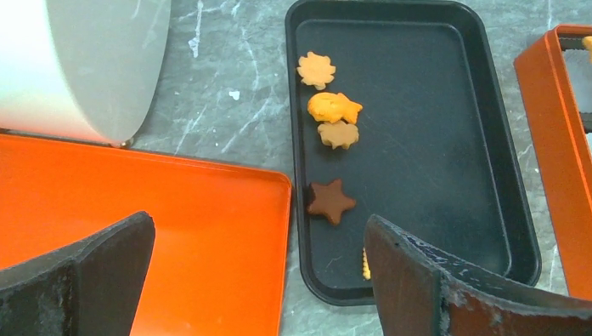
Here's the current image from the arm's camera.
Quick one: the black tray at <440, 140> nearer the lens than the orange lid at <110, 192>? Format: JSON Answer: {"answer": false}
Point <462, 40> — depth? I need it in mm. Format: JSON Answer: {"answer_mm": 474}
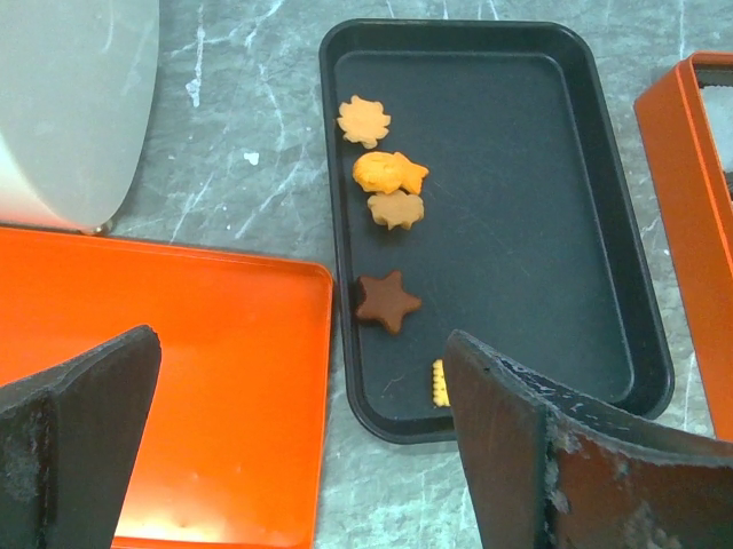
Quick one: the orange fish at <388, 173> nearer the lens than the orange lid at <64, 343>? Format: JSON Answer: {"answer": false}
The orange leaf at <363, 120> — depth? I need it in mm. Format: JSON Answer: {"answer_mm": 402}
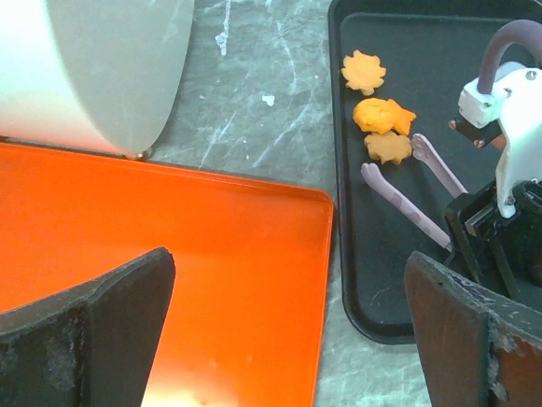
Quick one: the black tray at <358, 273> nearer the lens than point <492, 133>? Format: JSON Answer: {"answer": false}
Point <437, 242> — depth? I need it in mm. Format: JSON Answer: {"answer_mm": 341}
